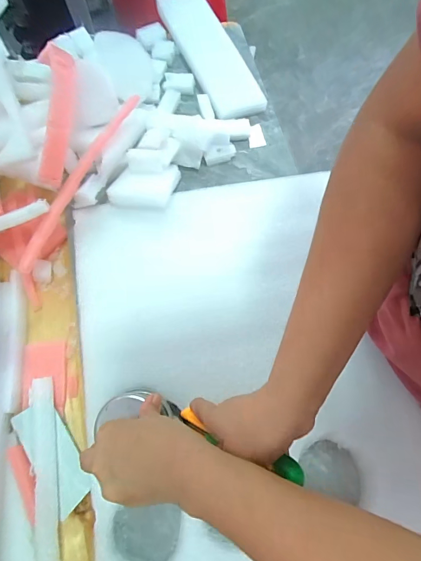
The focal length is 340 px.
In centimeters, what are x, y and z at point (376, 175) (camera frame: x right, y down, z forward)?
(10.3, -6.5, 21.3)

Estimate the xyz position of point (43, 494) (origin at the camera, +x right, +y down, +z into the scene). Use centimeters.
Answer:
(-18.1, 23.3, 37.4)

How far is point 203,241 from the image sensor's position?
462 millimetres

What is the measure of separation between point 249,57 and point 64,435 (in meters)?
0.639

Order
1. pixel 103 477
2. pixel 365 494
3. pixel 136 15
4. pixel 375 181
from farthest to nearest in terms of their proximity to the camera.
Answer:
pixel 136 15, pixel 365 494, pixel 103 477, pixel 375 181

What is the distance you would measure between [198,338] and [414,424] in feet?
0.840

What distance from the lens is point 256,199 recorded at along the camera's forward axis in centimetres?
47.8

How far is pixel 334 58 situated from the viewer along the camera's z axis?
1.577m

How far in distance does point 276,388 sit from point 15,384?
0.334 metres

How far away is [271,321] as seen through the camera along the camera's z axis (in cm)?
41.7

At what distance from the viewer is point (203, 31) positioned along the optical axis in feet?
2.796

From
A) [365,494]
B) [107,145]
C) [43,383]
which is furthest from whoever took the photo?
[107,145]

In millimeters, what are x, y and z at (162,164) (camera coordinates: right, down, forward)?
(-67, -163, 484)

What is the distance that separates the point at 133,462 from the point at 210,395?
14.3 cm

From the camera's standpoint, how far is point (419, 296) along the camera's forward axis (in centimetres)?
23.1

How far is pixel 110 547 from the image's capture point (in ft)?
1.162

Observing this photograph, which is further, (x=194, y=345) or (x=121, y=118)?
(x=121, y=118)

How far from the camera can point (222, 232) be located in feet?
1.536

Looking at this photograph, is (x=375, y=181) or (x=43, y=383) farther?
(x=43, y=383)

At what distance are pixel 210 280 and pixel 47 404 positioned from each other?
0.247 metres

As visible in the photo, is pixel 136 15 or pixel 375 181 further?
pixel 136 15

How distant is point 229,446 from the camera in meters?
0.266

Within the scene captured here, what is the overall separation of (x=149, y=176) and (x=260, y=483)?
392 mm
